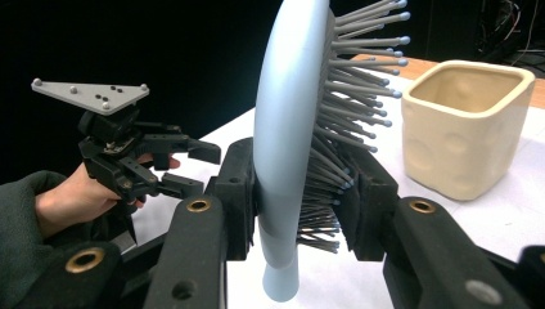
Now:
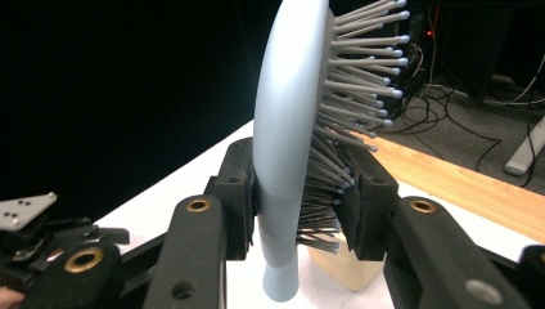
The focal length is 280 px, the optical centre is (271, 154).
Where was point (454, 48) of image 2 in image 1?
out of view
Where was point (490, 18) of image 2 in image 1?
out of view
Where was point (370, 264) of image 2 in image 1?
[491, 161]
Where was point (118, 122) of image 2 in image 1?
[191, 85]
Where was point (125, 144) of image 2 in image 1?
[196, 107]
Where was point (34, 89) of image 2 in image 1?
[122, 49]
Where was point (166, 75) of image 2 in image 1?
[234, 39]
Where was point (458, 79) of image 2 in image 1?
out of view
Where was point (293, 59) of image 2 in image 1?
moved
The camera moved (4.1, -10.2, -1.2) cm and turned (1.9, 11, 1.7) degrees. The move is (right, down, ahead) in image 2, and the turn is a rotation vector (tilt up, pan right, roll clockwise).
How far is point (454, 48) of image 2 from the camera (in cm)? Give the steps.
In image 1: out of view, so can't triangulate
Depth ≈ 151.1 cm
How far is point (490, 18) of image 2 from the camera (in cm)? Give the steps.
In image 1: out of view, so can't triangulate
Depth ≈ 122.2 cm
